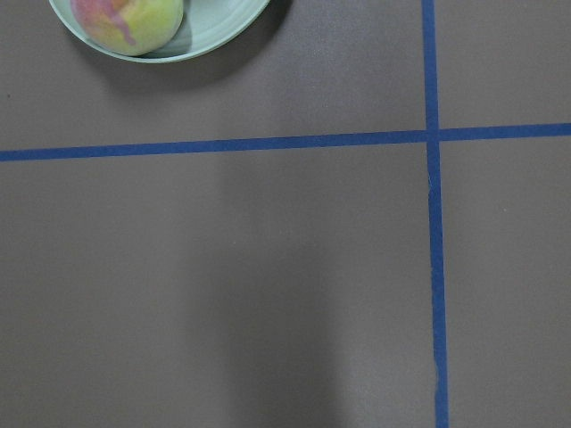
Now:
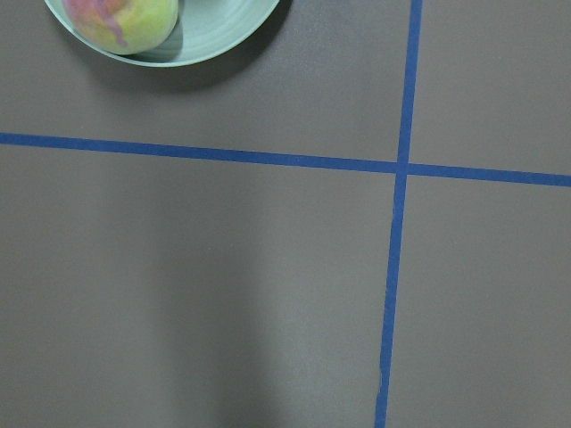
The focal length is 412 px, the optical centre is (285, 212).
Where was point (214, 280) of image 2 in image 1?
[244, 276]
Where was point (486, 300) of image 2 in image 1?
[550, 272]
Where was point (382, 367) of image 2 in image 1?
[438, 359]
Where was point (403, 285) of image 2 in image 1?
[451, 264]
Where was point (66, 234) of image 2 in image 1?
[93, 243]
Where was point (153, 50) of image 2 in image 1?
[163, 49]
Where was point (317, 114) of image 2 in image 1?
[334, 91]
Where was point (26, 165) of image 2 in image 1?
[52, 178]
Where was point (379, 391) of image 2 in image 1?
[438, 388]
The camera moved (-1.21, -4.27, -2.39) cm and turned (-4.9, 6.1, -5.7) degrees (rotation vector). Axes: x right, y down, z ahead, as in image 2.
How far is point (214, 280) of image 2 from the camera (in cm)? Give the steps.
Same point in image 1: (244, 276)
Lens distortion: small
Without the rotation = (244, 276) rotated by (4.9, -6.1, 5.7) degrees = (195, 235)
Parallax in y = 235 - 280 = -45 px
Pixels from centre = 235 - 212 = 23 px
Depth = (focal length × move down - pixels from centre × move ahead) / parallax = (412 × (-4.27) - 23 × (-2.39)) / (-45) = (-1759.24 - (-54.97)) / (-45) = -1704.27 / (-45) = 37.9 cm
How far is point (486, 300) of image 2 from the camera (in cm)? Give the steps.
Same point in image 1: (550, 272)
Lens distortion: small
Without the rotation = (550, 272) rotated by (4.9, -6.1, 5.7) degrees = (484, 256)
Parallax in y = 256 - 300 = -44 px
Pixels from centre = 256 - 212 = 44 px
Depth = (focal length × move down - pixels from centre × move ahead) / parallax = (412 × (-4.27) - 44 × (-2.39)) / (-44) = (-1759.24 - (-105.16)) / (-44) = -1654.08 / (-44) = 37.6 cm
